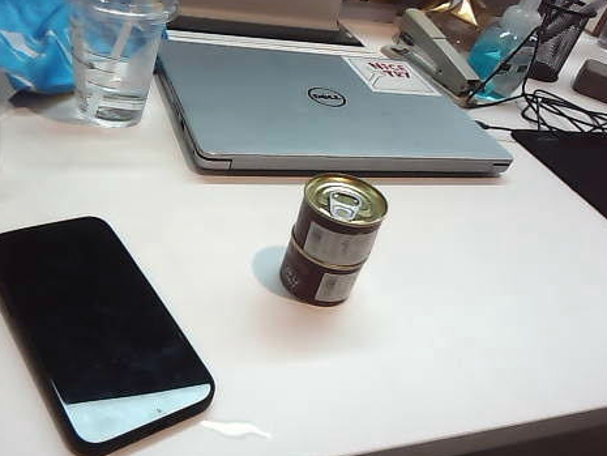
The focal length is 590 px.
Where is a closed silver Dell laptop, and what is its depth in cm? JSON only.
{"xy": [329, 110], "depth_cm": 58.8}
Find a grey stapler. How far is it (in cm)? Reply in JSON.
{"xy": [434, 58], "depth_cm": 74.6}
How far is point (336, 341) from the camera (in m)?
0.381
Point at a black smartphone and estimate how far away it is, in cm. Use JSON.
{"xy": [94, 329], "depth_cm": 33.5}
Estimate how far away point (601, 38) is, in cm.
108.2
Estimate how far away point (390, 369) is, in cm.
37.3
